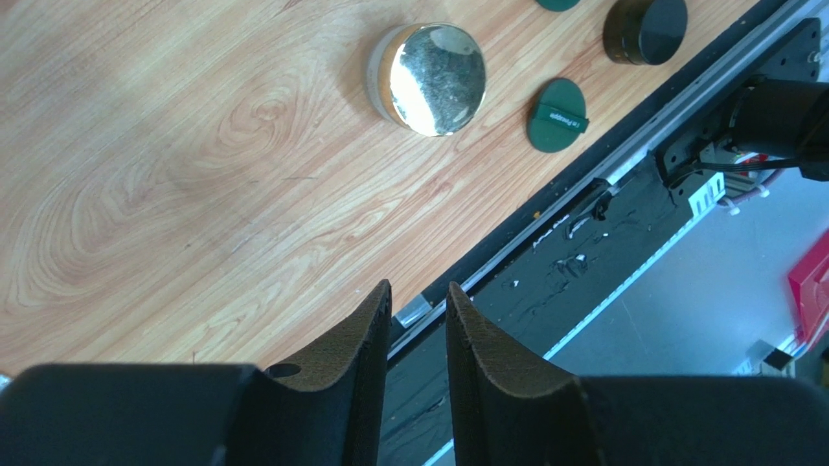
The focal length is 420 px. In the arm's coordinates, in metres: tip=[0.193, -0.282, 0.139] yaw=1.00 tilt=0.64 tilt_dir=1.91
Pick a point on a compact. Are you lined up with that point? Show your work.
Compact: at (433, 77)
Going straight down, the gripper lands at: (332, 194)
Error right in the image ~ 0.045 m
Error up in the image ~ 0.069 m
Image right, in the arm's axes = (cos(yaw), sin(yaw)) = (cos(1.00), sin(1.00)) = (0.540, 0.841)
Image up, in the arm's axes = (-sin(yaw), cos(yaw)) = (-0.841, 0.540)
Move = error right * image right + error up * image up = 0.045 * (0.540, 0.841) + 0.069 * (-0.841, 0.540) = (-0.034, 0.075) m
Goal = tip + move = (0.193, -0.282) + (-0.034, 0.075) = (0.159, -0.207) m
Length of the move = sqrt((-0.034)**2 + 0.075**2) = 0.082 m
Lined up (within 0.02 m)? 0.082 >= 0.02, so no
